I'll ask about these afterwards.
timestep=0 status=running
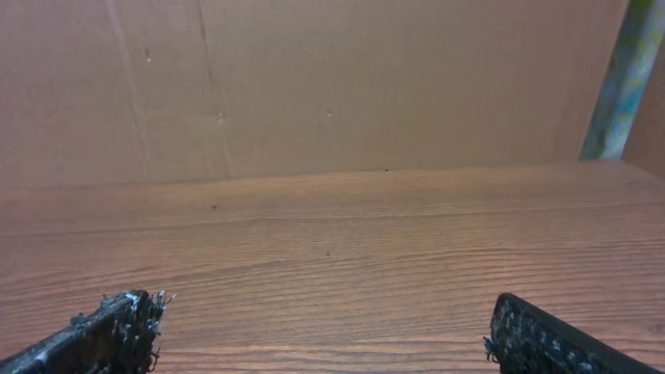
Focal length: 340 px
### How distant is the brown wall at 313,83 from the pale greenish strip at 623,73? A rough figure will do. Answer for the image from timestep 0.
Approximately 53 cm.

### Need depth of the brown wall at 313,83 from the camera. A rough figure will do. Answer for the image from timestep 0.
Approximately 57 cm.

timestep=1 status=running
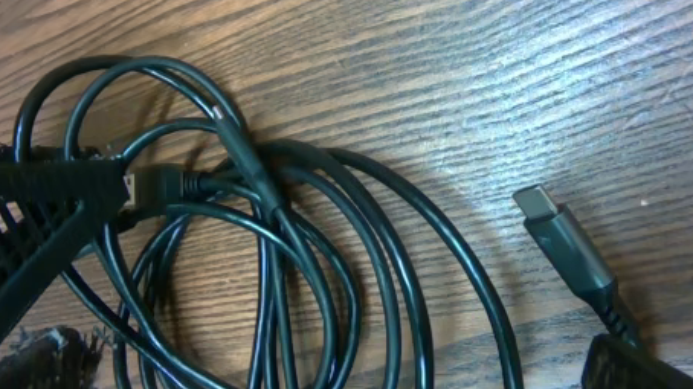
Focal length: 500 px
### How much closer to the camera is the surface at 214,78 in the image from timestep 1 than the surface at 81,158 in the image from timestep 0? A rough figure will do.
44 cm.

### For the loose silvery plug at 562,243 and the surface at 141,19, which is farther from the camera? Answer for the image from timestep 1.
The surface at 141,19.

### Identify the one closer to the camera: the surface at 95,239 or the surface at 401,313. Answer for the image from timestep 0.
The surface at 401,313.

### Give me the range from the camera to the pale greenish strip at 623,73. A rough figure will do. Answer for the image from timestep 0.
Approximately 57 cm.

